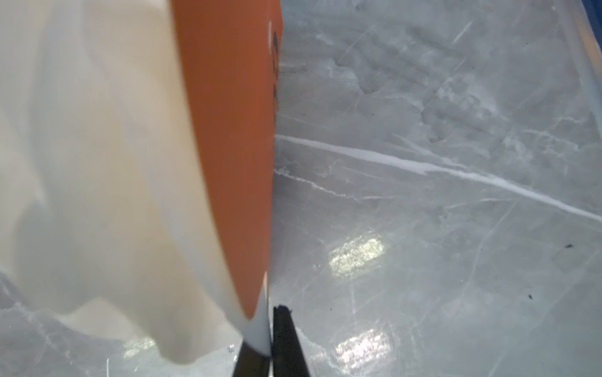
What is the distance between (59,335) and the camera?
0.15m

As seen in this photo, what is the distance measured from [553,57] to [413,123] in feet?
0.26

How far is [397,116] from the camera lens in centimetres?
15.1

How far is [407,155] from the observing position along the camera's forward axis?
0.15 metres

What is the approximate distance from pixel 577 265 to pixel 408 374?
101 millimetres

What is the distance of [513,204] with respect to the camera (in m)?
0.16

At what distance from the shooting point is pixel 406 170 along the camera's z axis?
155 mm

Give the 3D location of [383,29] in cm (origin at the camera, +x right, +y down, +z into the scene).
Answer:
(4.2, -7.6, 14.6)

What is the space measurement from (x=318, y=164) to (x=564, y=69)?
0.13 meters

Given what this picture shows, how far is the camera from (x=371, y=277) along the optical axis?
0.16 metres

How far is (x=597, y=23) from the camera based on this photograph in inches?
8.02

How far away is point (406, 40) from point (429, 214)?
8.4cm

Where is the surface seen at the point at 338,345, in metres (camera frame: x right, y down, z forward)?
(0.018, 0.074, 0.162)

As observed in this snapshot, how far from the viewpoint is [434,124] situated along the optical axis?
154 millimetres

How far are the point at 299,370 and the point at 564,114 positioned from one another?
0.581 ft

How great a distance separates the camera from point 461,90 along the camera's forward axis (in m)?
0.15

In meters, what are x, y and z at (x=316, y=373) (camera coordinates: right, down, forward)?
(0.007, 0.088, 0.163)

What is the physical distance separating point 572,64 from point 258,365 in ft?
0.65
